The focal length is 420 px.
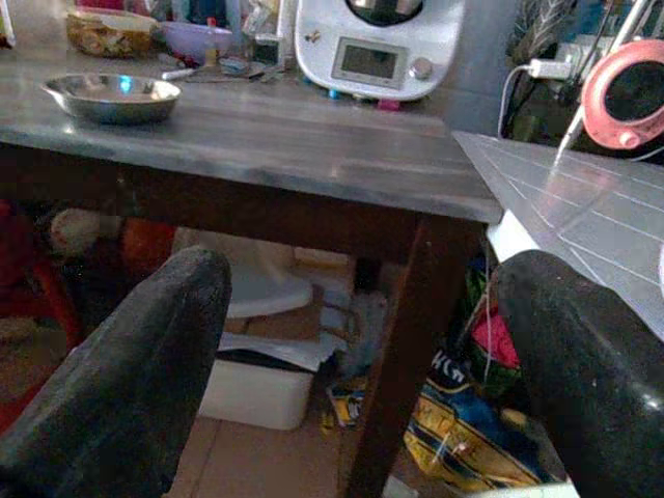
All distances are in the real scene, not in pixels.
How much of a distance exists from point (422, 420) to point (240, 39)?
84.5 cm

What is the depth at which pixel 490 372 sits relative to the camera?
81.8cm

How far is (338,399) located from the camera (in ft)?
2.907

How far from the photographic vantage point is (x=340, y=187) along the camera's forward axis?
0.381 metres

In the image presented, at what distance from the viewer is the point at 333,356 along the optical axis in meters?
0.898

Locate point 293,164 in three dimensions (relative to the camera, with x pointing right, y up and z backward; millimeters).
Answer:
(-36, 74, -397)

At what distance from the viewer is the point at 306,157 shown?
0.421m

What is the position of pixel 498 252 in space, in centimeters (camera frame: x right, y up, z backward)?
(14.9, -0.8, -37.3)

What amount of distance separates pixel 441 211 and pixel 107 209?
1.092 ft

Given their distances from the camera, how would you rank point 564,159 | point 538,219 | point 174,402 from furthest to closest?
point 564,159 > point 538,219 > point 174,402

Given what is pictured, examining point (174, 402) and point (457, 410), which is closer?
point (174, 402)

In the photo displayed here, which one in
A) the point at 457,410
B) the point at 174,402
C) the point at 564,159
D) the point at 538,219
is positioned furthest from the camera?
the point at 457,410

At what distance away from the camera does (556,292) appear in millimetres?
78

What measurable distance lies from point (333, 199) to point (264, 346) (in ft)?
1.570

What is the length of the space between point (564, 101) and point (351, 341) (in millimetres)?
588

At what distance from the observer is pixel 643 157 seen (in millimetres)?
646

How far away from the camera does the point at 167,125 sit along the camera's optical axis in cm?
44.5

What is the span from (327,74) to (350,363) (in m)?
0.579

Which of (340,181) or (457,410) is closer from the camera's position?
(340,181)

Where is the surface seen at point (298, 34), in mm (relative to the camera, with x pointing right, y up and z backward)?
(-57, 358, -719)

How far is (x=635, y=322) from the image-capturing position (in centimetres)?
6.8

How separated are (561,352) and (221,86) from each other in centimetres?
69.0
